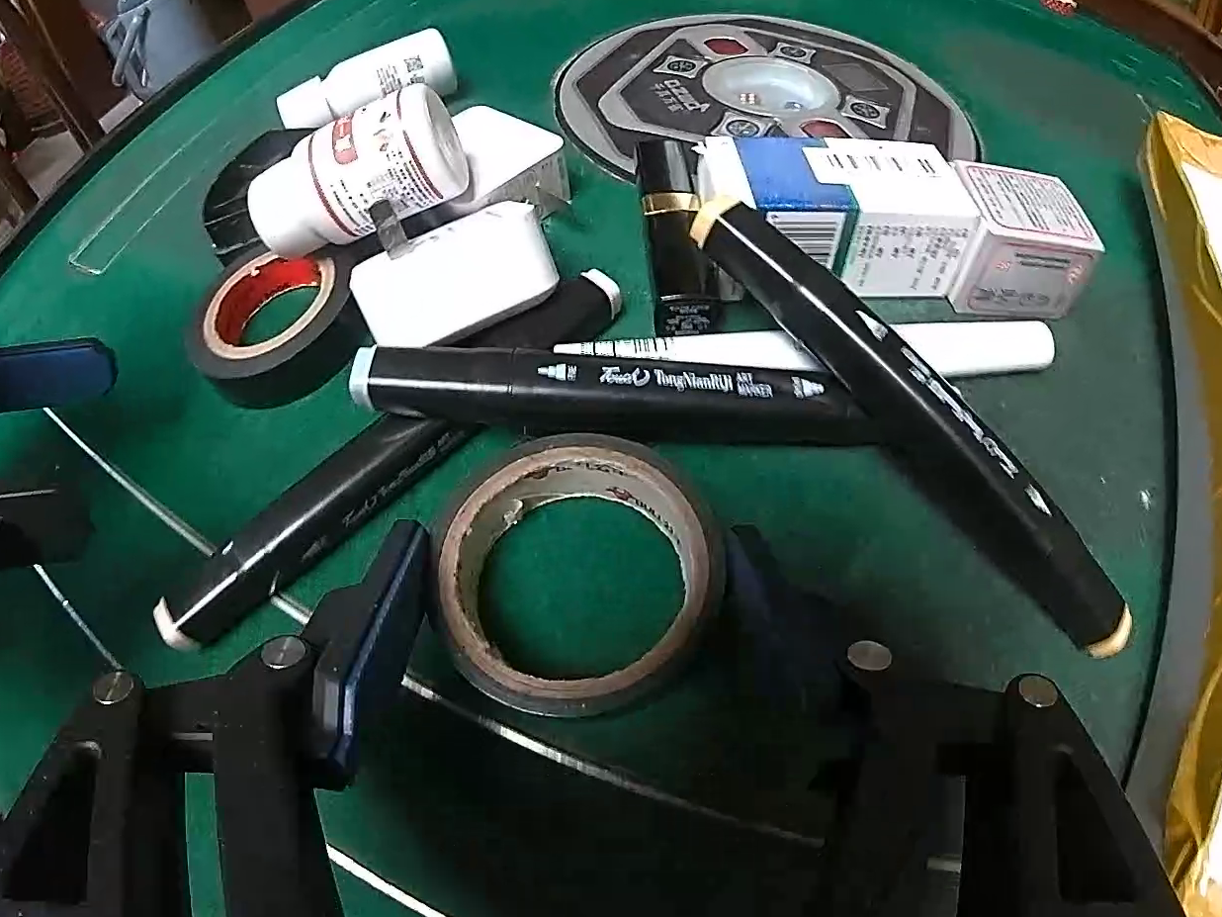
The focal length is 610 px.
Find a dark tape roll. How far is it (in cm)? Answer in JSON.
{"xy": [544, 471], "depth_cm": 12.9}
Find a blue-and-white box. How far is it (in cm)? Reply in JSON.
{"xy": [890, 217], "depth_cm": 14.3}
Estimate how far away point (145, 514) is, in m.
0.15
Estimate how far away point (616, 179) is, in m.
0.21
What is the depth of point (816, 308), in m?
0.12
